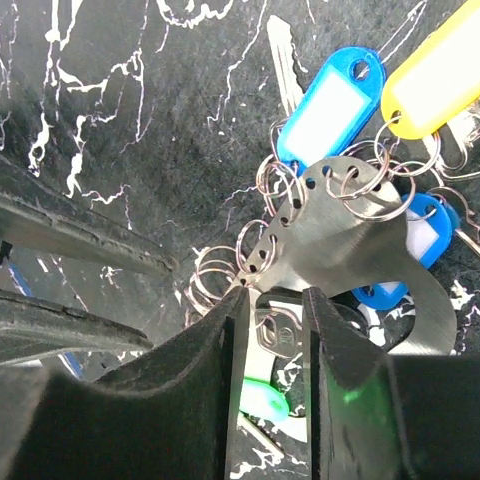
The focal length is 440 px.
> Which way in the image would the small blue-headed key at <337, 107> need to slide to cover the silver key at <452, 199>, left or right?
right
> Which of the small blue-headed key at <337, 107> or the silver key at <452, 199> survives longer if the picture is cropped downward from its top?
the silver key
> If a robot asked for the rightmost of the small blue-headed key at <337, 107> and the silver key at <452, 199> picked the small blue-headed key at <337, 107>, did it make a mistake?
yes
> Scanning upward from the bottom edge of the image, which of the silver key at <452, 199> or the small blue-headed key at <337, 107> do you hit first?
the silver key
